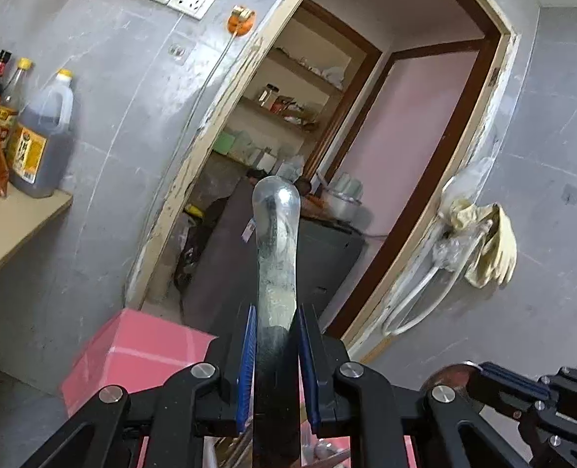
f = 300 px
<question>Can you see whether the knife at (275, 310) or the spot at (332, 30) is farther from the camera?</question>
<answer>The spot at (332, 30)</answer>
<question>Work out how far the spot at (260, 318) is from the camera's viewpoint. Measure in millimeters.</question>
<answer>115 mm</answer>
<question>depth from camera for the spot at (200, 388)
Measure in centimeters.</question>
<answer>7 cm</answer>
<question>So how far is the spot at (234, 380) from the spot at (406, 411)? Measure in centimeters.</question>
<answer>5 cm</answer>
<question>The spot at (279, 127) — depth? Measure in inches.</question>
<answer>78 in</answer>
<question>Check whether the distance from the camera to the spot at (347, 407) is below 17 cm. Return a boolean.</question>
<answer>True</answer>
